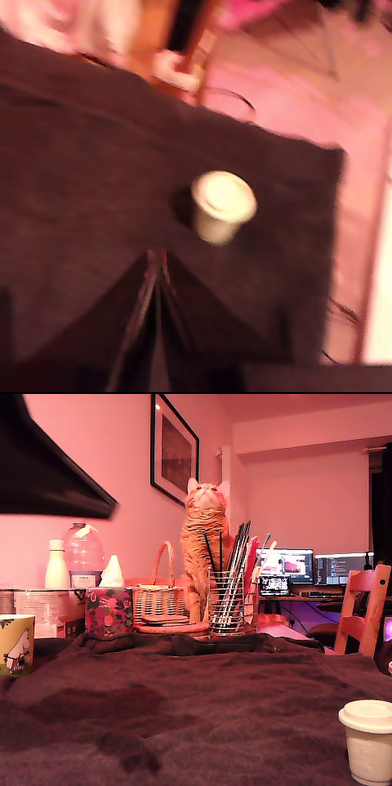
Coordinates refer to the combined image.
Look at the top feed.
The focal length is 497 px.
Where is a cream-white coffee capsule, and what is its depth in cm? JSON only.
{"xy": [221, 207], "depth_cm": 31.0}
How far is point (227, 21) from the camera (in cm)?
201.0
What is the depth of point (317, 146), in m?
0.413
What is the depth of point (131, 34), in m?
0.586
